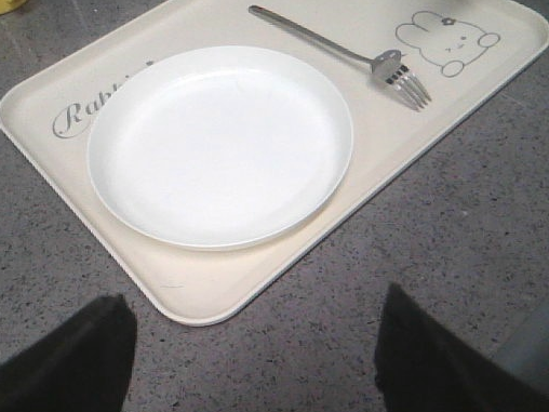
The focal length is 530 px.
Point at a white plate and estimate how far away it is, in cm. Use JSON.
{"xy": [219, 146], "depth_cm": 38.2}
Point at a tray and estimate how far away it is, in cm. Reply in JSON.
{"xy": [465, 37], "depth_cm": 43.3}
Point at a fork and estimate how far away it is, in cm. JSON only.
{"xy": [388, 69], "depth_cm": 40.0}
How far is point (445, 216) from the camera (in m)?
0.340
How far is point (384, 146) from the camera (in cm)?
37.4
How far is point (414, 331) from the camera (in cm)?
10.0
